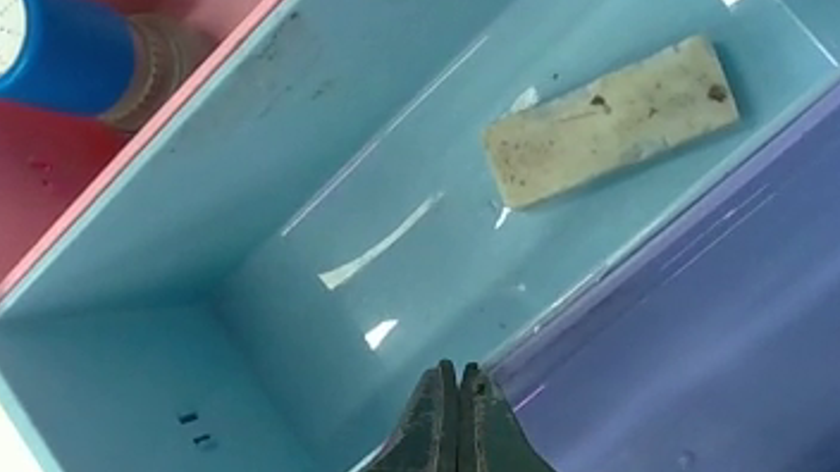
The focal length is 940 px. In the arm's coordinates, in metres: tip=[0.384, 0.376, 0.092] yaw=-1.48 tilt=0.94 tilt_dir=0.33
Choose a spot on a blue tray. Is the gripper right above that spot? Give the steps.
Blue tray: pixel (225, 337)
Where the gripper would land: (558, 366)
Offset right in the image ≈ -0.091 m
Offset up in the image ≈ 0.005 m
Image right, in the arm's axes = (cos(yaw), sin(yaw)) = (cos(-1.48), sin(-1.48)) = (0.091, -0.996)
Image up, in the arm's axes = (-sin(yaw), cos(yaw)) = (0.996, 0.091)
Move = offset right × image right + offset up × image up = -0.091 × (0.091, -0.996) + 0.005 × (0.996, 0.091) = (-0.003, 0.091) m
Target = tip + move = (0.384, 0.376) + (-0.003, 0.091) = (0.381, 0.467) m
Distance to move = √((-0.003)² + 0.091²) = 0.091 m
Lined up (within 0.02 m)? 0.091 ≥ 0.02, so no
